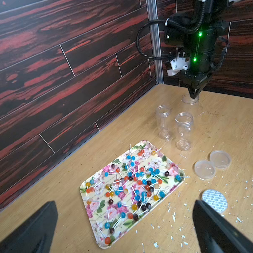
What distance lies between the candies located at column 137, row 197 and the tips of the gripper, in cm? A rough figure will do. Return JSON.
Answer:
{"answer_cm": 35}
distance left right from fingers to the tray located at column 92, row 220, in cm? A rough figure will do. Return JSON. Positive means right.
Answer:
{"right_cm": -8}
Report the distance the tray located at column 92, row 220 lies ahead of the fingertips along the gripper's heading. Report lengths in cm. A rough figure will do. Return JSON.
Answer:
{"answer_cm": 19}
